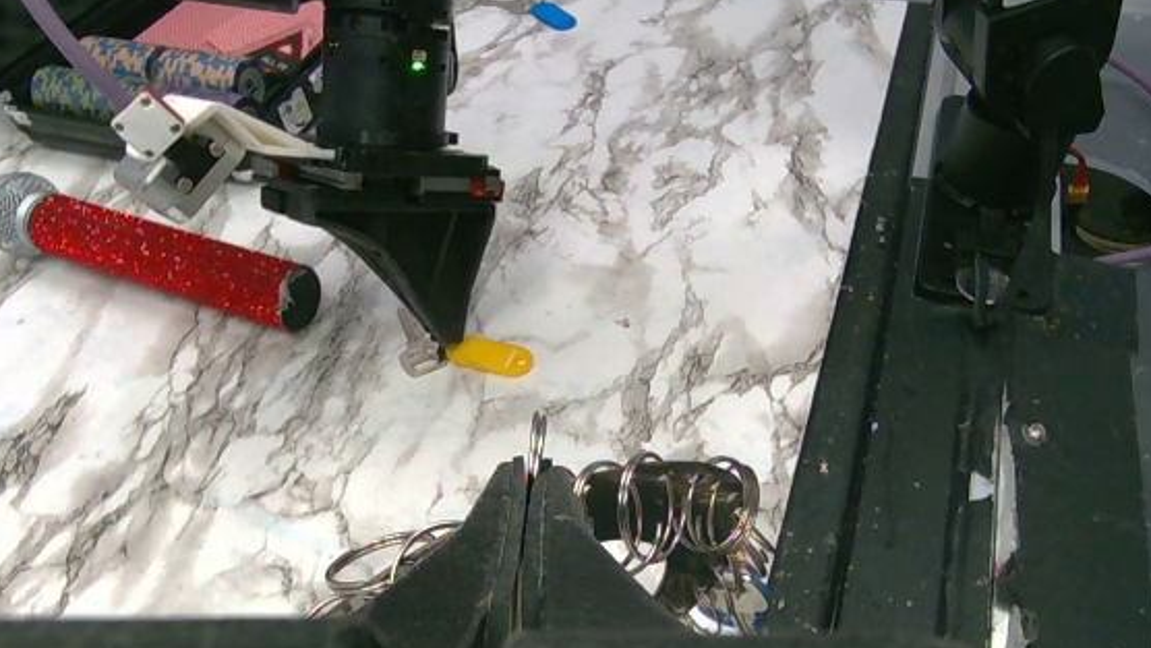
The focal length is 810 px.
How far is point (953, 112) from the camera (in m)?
0.55
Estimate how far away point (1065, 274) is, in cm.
45.4
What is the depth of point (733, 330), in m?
0.45
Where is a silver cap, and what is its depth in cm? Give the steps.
Location: (5, 208)
Edges: (1, 248), (23, 173)
Span in pixels = sqrt((23 - 1)^2 + (248 - 173)^2) = 78 px
Actual span ≈ 4.8 cm
Depth = focal length * actual span / span in pixels = 810 * 4.8 / 78 = 49.8 cm
